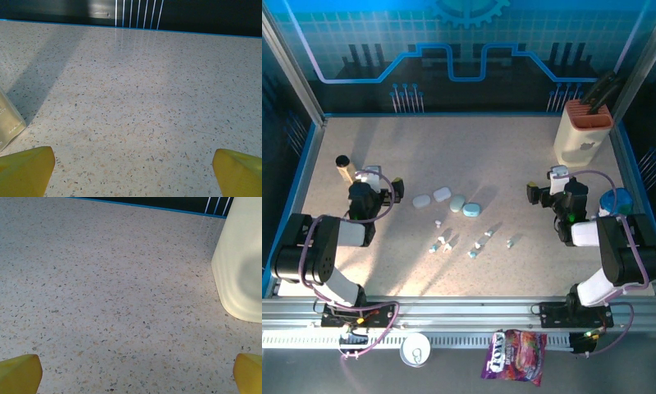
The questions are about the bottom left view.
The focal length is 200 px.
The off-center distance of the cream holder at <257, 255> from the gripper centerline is 10.4 cm right.
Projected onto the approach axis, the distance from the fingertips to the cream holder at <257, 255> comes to 9.4 cm.
